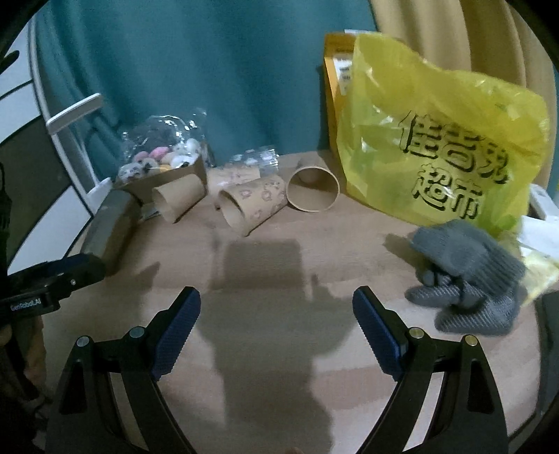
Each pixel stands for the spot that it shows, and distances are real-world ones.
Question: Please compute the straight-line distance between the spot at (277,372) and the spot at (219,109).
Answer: about 50.1 centimetres

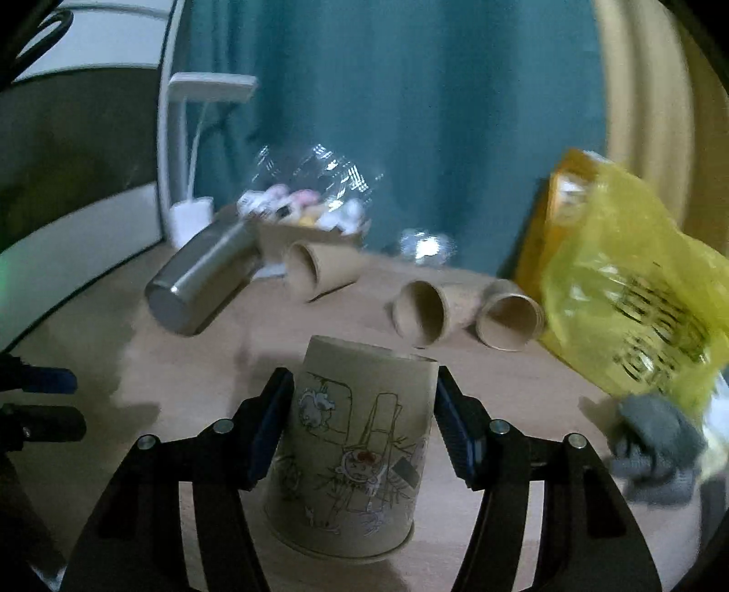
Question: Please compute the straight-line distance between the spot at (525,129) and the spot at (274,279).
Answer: about 45.2 centimetres

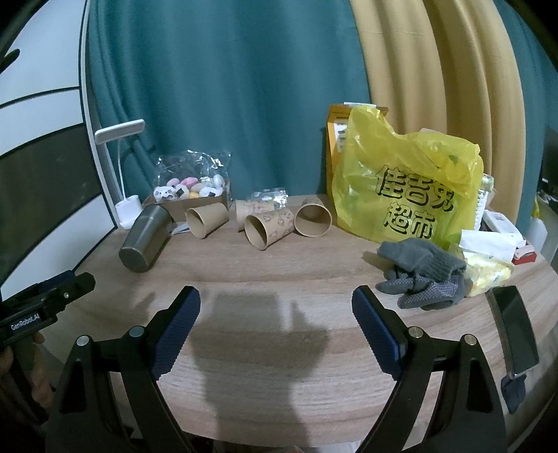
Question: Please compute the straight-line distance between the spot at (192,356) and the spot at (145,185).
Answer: about 57.6 centimetres

